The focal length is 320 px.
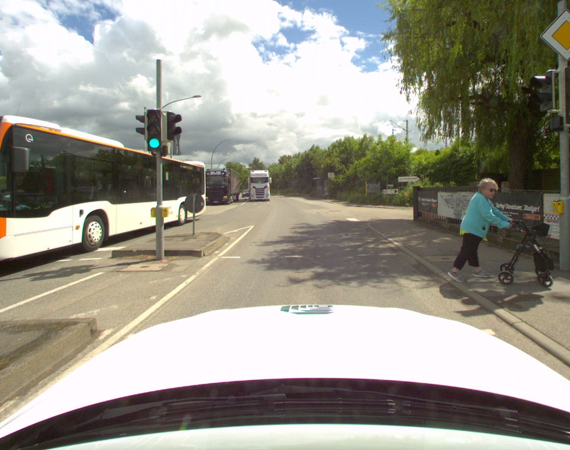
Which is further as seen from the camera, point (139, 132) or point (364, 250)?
point (364, 250)

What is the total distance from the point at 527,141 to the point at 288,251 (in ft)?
46.2

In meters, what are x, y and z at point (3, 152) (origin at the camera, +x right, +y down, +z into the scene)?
(-5.26, -1.37, 6.23)

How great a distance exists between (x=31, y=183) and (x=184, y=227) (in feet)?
22.9

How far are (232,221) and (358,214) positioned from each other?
7255 mm

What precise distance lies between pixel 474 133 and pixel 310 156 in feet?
137

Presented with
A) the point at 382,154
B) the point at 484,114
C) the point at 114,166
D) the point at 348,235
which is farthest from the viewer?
the point at 382,154

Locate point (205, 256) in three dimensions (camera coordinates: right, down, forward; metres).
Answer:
(-1.73, 0.66, 7.44)

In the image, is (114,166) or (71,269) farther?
(114,166)

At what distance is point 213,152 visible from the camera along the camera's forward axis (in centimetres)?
5472

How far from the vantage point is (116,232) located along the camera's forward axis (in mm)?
9566

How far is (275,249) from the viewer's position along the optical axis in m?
8.18

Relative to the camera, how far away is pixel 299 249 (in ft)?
26.4

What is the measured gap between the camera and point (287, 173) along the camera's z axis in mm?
74253

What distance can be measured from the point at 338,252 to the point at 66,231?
242 inches

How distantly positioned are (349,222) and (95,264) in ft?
31.1

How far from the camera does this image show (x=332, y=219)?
15167 millimetres

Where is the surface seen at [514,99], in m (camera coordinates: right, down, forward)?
(11.05, -5.89, 14.15)

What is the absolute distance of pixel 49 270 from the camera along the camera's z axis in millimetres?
6665

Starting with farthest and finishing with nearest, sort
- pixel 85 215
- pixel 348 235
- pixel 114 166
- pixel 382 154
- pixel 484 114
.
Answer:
pixel 382 154 → pixel 484 114 → pixel 114 166 → pixel 348 235 → pixel 85 215

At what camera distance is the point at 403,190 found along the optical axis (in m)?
29.3

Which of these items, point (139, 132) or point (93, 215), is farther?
point (93, 215)

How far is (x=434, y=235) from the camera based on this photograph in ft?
29.1
